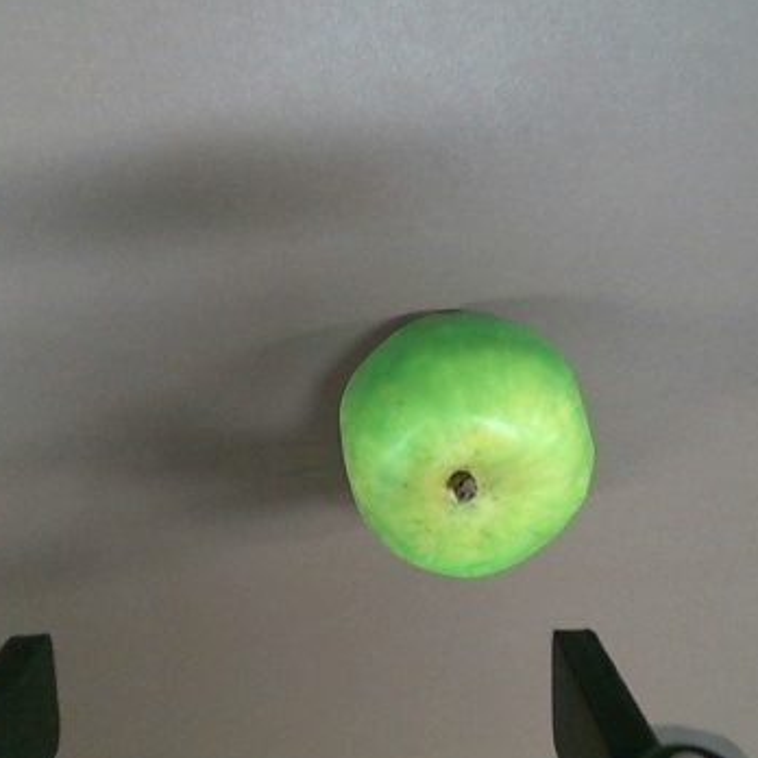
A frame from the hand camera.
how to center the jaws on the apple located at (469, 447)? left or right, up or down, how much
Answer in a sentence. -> Before approaching the apple located at (469, 447), the arm must first move 0.042 metres right and 0.021 metres up.
